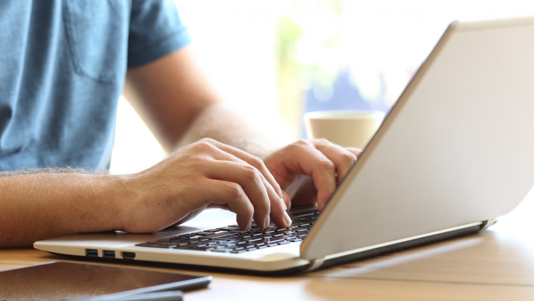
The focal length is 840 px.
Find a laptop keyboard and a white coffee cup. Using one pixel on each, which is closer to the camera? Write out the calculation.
Laptop keyboard: at (240, 236), depth ≈ 73.8 cm
White coffee cup: at (343, 126), depth ≈ 110.1 cm
Compare the depths: 73.8 < 110.1
Answer: laptop keyboard
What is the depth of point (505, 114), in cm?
68.6
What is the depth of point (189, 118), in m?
1.362
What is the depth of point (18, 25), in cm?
113.4
